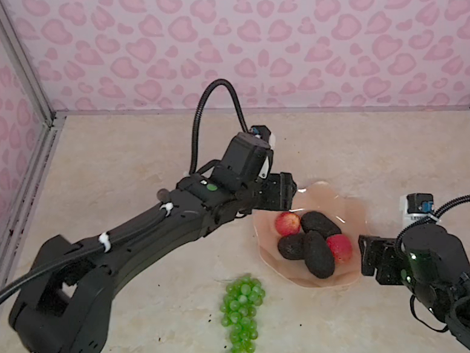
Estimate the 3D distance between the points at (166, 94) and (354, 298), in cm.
70.2
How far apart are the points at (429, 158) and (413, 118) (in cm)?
13.7
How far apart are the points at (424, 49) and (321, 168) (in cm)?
39.0
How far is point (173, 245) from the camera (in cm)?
58.6
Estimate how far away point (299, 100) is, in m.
1.243
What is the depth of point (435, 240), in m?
0.575
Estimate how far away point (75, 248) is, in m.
0.489
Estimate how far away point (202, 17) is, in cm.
105.8
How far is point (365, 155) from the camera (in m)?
1.140
